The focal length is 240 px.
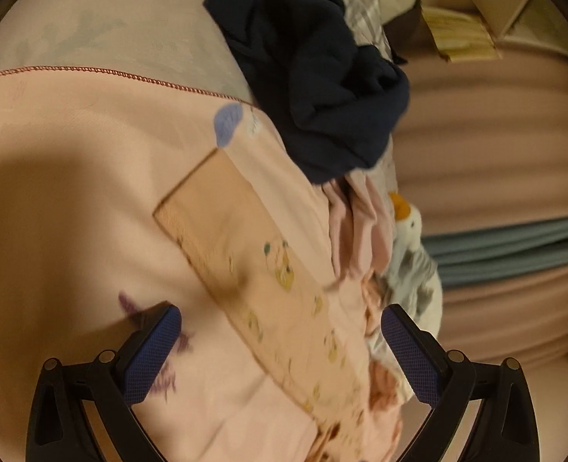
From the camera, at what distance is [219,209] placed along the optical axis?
0.151m

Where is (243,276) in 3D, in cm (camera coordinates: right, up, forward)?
(-2.8, -3.2, 16.2)

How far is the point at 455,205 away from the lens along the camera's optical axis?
1034mm

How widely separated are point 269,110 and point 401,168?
115.5 centimetres

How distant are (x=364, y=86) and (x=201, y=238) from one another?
0.636 feet

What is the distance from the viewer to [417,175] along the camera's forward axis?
3.632 feet

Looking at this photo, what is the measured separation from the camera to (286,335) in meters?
0.199

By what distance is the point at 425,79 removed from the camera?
91.4 cm

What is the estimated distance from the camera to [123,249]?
8.9cm

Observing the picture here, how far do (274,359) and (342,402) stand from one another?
246mm

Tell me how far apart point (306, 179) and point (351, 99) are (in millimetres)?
112

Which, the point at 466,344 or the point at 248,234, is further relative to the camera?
the point at 466,344

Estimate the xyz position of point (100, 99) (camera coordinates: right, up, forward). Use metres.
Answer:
(-0.090, 0.066, 0.077)

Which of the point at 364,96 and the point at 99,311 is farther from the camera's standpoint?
the point at 364,96

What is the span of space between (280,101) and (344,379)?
1.355 feet

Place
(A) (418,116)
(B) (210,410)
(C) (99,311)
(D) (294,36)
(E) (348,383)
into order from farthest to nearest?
(A) (418,116), (E) (348,383), (D) (294,36), (B) (210,410), (C) (99,311)

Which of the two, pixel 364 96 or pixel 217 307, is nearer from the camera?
pixel 217 307

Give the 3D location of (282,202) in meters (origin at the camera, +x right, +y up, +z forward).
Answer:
(-0.002, 0.027, 0.225)

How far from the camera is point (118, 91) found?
0.085 meters

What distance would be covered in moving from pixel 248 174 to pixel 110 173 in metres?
0.113

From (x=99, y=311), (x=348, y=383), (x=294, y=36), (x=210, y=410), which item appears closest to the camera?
(x=99, y=311)

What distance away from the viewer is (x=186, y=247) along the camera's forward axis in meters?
0.121

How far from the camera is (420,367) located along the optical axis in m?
0.065
